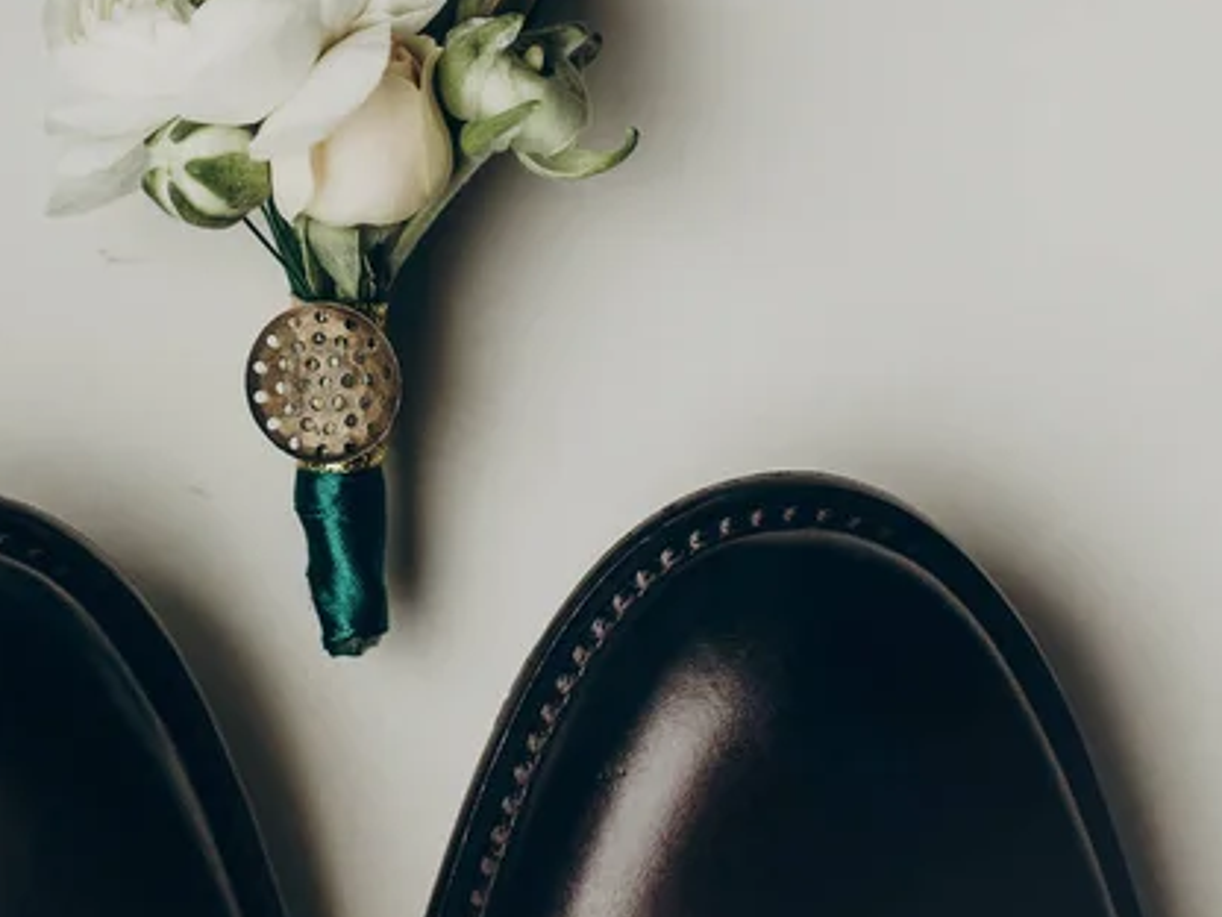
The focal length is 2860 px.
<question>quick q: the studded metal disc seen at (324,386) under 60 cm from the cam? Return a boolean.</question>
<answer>True</answer>
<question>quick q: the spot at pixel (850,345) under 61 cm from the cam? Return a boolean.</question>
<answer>True</answer>
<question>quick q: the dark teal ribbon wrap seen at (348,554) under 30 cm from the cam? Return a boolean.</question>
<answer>False</answer>
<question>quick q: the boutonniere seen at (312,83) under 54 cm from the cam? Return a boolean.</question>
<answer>True</answer>
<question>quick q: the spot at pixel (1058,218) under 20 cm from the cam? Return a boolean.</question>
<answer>False</answer>
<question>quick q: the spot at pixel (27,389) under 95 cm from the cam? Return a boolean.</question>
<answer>True</answer>
